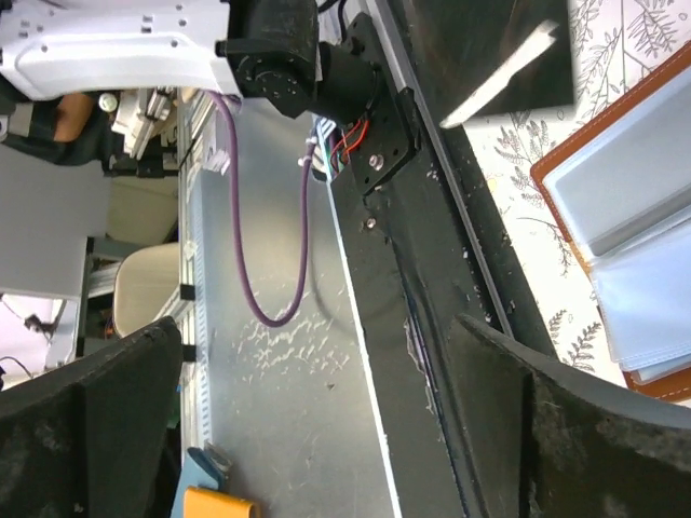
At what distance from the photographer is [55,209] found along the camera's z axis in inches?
82.50

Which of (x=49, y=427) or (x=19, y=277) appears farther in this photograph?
(x=19, y=277)

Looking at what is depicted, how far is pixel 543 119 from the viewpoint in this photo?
308 millimetres

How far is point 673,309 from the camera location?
215 mm

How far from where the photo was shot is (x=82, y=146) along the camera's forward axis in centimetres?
142.0

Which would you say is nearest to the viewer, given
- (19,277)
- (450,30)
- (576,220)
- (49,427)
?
(49,427)

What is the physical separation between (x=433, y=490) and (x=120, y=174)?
1.579 meters

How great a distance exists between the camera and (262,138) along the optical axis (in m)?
0.649

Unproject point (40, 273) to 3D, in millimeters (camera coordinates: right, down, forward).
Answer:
(-1382, 66, 2018)

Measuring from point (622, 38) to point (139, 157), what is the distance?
4.450 ft

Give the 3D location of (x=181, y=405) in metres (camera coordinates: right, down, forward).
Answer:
(-0.265, 0.236, 0.735)

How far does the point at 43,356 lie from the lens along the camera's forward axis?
108.00 inches

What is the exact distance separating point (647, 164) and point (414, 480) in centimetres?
24.8

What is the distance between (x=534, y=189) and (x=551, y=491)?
24.9cm

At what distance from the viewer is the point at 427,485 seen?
1.066 ft

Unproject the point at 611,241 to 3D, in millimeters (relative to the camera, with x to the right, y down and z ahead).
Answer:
(139, -9, 252)

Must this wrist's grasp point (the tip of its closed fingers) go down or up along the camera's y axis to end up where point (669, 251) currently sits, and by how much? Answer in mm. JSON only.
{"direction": "up", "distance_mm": 23}

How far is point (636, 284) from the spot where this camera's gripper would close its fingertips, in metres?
0.173

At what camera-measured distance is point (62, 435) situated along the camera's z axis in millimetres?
76

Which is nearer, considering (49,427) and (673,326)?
(49,427)

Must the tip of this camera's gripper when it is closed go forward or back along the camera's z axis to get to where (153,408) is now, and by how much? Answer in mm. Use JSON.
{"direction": "back", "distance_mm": 31}

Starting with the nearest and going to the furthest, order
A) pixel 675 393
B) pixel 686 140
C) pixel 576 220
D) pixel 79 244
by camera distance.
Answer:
1. pixel 675 393
2. pixel 686 140
3. pixel 576 220
4. pixel 79 244

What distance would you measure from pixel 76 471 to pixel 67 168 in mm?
2487

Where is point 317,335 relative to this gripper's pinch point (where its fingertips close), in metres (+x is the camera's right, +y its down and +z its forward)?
(-0.018, 0.055, 0.313)

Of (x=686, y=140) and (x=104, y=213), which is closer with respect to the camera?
(x=686, y=140)

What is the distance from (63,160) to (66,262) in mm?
840

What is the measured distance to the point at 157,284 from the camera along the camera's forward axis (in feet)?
4.510
